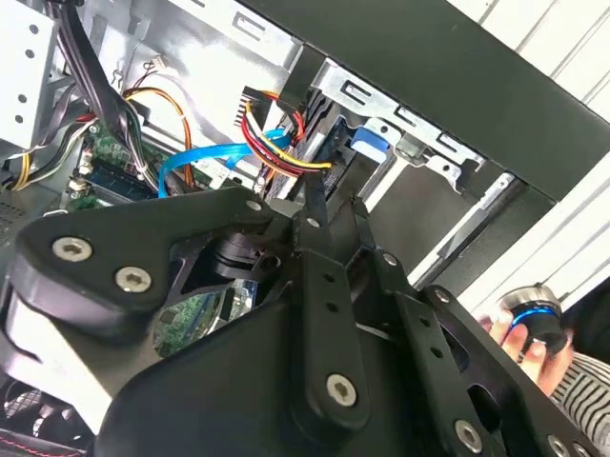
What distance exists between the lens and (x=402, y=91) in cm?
14.4

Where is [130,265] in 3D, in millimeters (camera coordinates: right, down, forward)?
(-32, 7, 70)

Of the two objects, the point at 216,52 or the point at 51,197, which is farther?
the point at 51,197

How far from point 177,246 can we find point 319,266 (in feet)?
0.111

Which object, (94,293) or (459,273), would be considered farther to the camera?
(459,273)

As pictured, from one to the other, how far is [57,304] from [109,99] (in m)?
0.170

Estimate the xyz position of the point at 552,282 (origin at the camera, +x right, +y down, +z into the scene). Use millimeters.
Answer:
(278, 62, 418)

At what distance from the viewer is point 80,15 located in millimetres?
232

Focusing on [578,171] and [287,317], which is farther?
[578,171]

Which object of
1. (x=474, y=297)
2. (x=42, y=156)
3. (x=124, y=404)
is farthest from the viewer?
(x=474, y=297)

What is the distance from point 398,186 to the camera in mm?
315

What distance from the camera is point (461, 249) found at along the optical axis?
0.603ft

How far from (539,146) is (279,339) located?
0.141 m

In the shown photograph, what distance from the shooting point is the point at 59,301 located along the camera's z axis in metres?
0.063

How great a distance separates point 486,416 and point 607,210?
382 mm

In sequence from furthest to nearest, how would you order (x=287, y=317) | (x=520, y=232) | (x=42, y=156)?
(x=42, y=156)
(x=520, y=232)
(x=287, y=317)

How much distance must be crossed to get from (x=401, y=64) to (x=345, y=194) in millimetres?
70

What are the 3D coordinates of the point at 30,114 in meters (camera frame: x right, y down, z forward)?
(-0.119, -0.049, 0.164)

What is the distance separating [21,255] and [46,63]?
0.429 ft

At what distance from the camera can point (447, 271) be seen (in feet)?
0.620

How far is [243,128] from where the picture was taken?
0.190 metres

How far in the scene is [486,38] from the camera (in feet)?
0.438

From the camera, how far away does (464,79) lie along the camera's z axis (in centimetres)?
14.1
